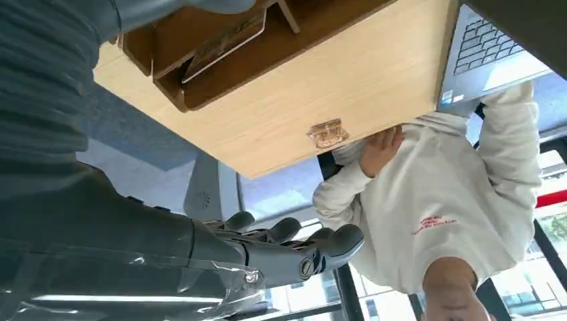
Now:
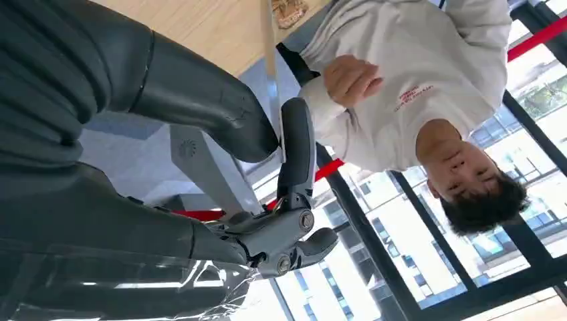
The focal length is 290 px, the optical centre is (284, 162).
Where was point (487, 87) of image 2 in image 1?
[512, 240]
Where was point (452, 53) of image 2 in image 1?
[481, 195]
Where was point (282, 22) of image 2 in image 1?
[321, 143]
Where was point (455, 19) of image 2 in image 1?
[487, 164]
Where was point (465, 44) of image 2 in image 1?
[493, 192]
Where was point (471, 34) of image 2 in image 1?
[501, 185]
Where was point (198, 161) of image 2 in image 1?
[208, 215]
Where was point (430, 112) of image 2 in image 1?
[449, 247]
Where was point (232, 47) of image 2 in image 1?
[268, 153]
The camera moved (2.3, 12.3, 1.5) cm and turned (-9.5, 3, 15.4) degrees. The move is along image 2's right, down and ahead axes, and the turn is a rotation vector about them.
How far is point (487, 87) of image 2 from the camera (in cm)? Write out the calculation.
Same point in image 1: (512, 240)
Lens distortion: small
Corrected for the turn = (512, 240) rotated by (9.5, -3, -15.4) degrees = (491, 131)
Shift in y = 131 - 87 = 44 px
Pixels from centre = 131 - 162 = -31 px
Depth = (focal length * move down - pixels from centre * move ahead) / shift = (290 * 12.3 - (-31) * 1.5) / 44 = (3567 - (-46.5)) / 44 = 3613.5 / 44 = 82.1 cm
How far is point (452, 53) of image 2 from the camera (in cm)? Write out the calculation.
Same point in image 1: (481, 195)
Lens distortion: small
Corrected for the turn = (481, 195) rotated by (9.5, -3, -15.4) degrees = (457, 97)
Shift in y = 97 - 53 = 44 px
Pixels from centre = 97 - 162 = -65 px
Depth = (focal length * move down - pixels from centre * move ahead) / shift = (290 * 12.3 - (-65) * 1.5) / 44 = (3567 - (-97.5)) / 44 = 3664.5 / 44 = 83.3 cm
